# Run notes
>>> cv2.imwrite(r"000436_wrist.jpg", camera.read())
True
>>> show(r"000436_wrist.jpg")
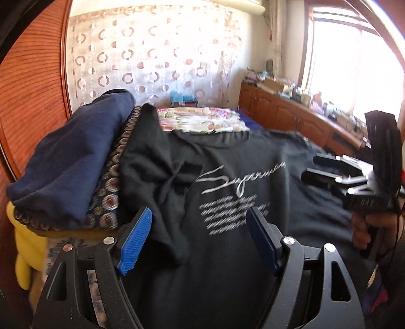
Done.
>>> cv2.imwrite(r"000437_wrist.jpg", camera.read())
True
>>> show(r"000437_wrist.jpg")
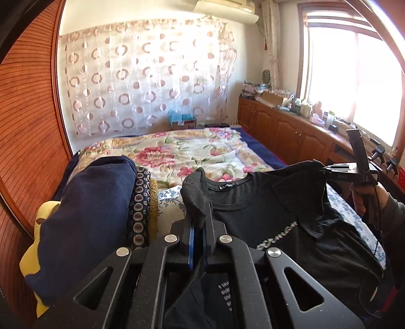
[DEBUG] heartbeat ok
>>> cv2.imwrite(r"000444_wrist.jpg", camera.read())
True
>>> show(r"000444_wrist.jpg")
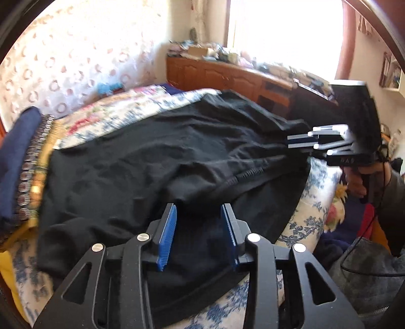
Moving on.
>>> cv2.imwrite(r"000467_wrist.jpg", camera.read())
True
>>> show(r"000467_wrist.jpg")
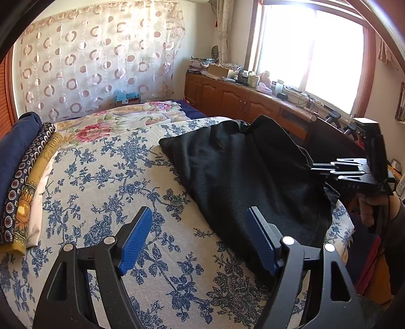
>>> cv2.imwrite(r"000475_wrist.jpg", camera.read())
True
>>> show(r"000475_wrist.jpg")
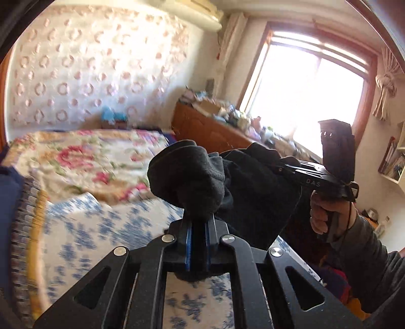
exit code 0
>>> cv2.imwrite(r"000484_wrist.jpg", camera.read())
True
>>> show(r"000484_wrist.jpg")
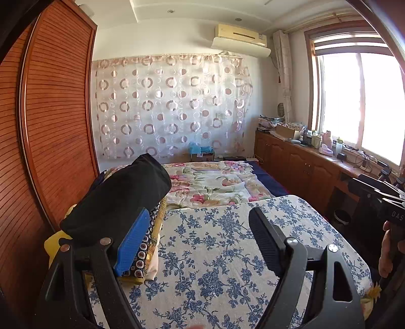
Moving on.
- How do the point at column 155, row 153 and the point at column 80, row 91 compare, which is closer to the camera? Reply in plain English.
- Between the point at column 80, row 91 and the point at column 155, row 153, the nearer to the camera turns out to be the point at column 80, row 91.
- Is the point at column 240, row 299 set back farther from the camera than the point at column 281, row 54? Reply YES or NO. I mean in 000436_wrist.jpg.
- NO
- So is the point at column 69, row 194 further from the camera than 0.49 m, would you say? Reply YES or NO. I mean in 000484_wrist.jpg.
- YES
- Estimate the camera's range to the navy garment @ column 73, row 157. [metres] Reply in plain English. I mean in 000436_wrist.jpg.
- Along the camera's viewing axis, the navy garment @ column 73, row 157 is 0.13 m out.
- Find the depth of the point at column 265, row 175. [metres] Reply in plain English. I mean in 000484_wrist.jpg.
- The camera is separated from the point at column 265, row 175 by 1.33 m.
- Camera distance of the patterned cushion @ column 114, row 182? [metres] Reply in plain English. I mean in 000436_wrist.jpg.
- The patterned cushion @ column 114, row 182 appears at a camera distance of 0.14 m.
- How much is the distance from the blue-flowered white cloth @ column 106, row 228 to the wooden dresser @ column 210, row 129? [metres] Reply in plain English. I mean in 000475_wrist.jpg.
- Taking depth into account, the blue-flowered white cloth @ column 106, row 228 and the wooden dresser @ column 210, row 129 are 1.59 m apart.
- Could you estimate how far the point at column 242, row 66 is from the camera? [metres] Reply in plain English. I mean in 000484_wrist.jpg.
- Measured from the camera, the point at column 242, row 66 is 1.84 m away.
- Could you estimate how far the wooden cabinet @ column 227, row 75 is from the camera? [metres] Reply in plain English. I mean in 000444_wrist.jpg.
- The scene depth at the wooden cabinet @ column 227, row 75 is 1.32 m.
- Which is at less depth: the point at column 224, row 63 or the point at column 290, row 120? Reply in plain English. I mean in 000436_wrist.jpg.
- Between the point at column 224, row 63 and the point at column 290, row 120, the one closer to the camera is the point at column 290, row 120.
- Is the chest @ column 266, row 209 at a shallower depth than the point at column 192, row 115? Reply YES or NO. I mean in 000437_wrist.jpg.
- YES
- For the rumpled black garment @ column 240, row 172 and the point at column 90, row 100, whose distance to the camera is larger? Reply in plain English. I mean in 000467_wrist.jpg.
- Between the rumpled black garment @ column 240, row 172 and the point at column 90, row 100, the object deeper in the scene is the point at column 90, row 100.
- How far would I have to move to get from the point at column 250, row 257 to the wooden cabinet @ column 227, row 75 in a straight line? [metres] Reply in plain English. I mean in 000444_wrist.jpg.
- The wooden cabinet @ column 227, row 75 lies at a distance from the point at column 250, row 257 of about 1.61 m.
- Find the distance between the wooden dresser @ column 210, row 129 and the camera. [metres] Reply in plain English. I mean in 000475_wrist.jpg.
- The wooden dresser @ column 210, row 129 lies at roughly 1.69 m from the camera.
